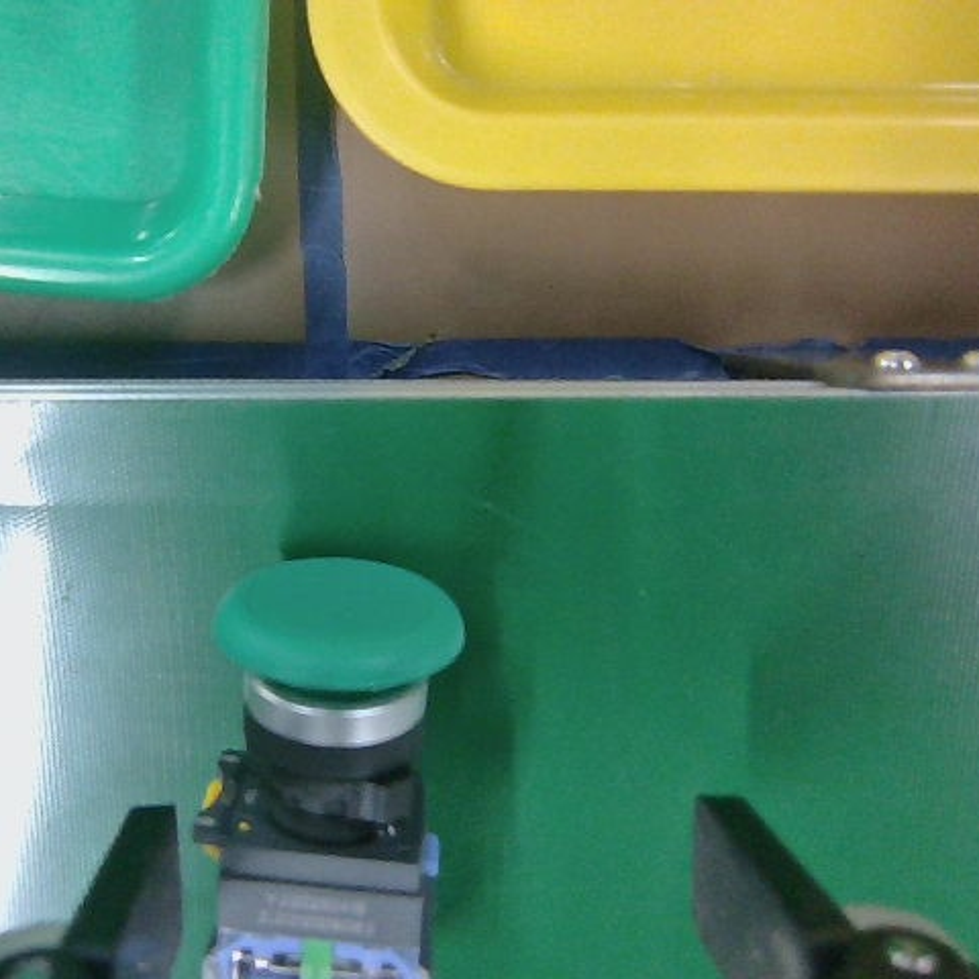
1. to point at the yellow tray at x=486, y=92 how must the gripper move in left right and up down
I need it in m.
Right 0.015m, then up 0.137m.
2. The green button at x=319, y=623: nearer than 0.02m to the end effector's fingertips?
No.
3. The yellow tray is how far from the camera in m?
0.203m.
